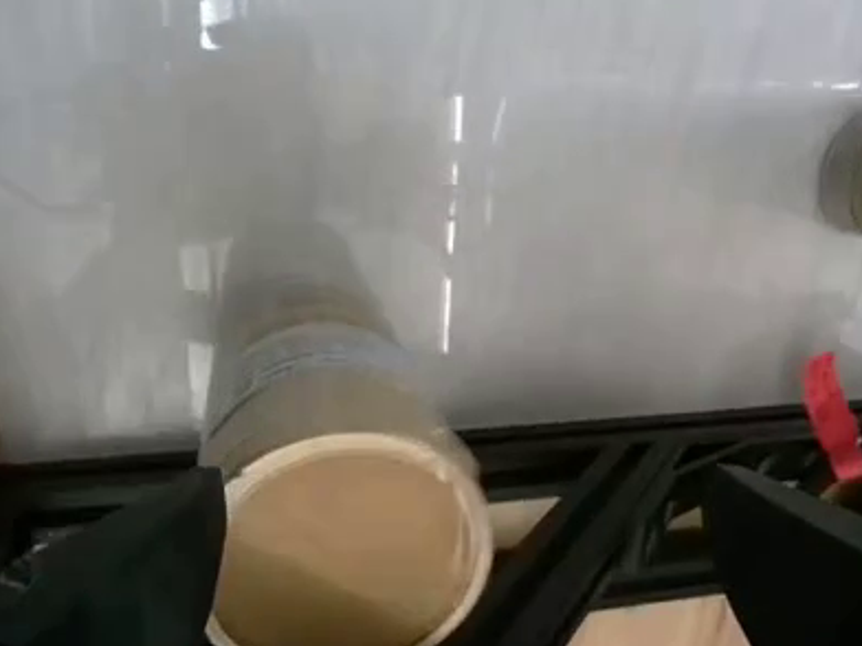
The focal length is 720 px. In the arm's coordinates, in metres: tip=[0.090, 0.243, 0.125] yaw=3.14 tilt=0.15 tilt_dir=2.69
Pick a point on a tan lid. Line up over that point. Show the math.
Tan lid: at (357, 552)
Going straight down, the gripper lands at: (389, 266)
Offset right in the picture ~ -0.019 m
Offset up in the picture ~ -0.029 m
Picture right, in the arm's axes = (cos(yaw), sin(yaw)) = (cos(3.14), sin(3.14)) = (-1.000, 0.002)
Picture up, in the arm's axes = (-sin(yaw), cos(yaw)) = (-0.002, -1.000)
Move = offset right * picture right + offset up * picture up = -0.019 * (-1.000, 0.002) + (-0.029) * (-0.002, -1.000) = (0.019, 0.029) m
Goal = tip + move = (0.090, 0.243) + (0.019, 0.029) = (0.109, 0.272) m
Distance to move = sqrt(0.019**2 + 0.029**2) = 0.035 m
Lined up to begin with (within 0.02 m)? 0.035 >= 0.02, so no
